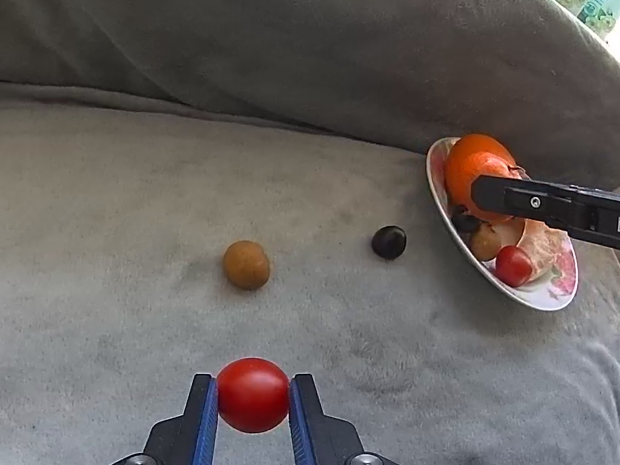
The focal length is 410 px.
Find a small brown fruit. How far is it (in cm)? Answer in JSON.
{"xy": [244, 265], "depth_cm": 22.2}
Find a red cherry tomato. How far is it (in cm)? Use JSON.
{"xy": [254, 395], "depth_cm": 11.5}
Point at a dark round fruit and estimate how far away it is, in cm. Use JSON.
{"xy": [389, 242], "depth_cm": 26.6}
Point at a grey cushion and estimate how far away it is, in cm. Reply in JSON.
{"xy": [27, 250], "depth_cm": 21.2}
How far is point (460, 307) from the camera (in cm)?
27.1
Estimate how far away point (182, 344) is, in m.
0.210
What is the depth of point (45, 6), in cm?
20.5
